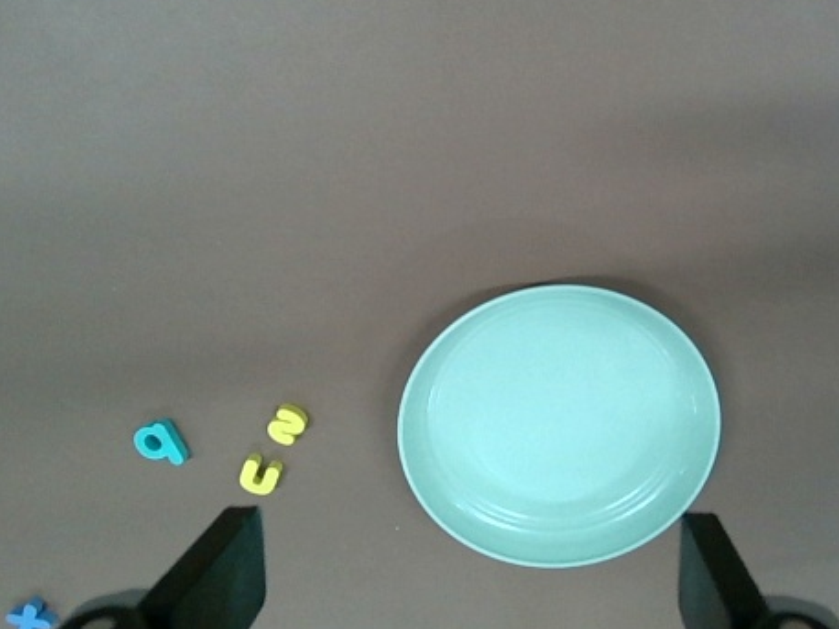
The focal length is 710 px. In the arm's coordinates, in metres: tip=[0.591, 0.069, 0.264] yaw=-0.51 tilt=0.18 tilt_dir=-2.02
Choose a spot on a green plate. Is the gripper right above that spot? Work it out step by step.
Green plate: at (561, 424)
Spot straight below the gripper: (496, 237)
Gap right in the picture ~ 0.038 m
Gap up in the picture ~ -0.124 m
Picture right, in the arm's axes = (cos(yaw), sin(yaw)) = (cos(-0.51), sin(-0.51)) = (0.873, -0.488)
Picture up, in the arm's axes = (-sin(yaw), cos(yaw)) = (0.488, 0.873)
Move = gap right * picture right + gap up * picture up = 0.038 * (0.873, -0.488) + (-0.124) * (0.488, 0.873) = (-0.027, -0.127) m
Goal = tip + move = (0.591, 0.069) + (-0.027, -0.127) = (0.564, -0.058) m
Distance to move = sqrt((-0.027)**2 + (-0.127)**2) = 0.130 m
Lined up (within 0.02 m)? 0.130 >= 0.02, so no
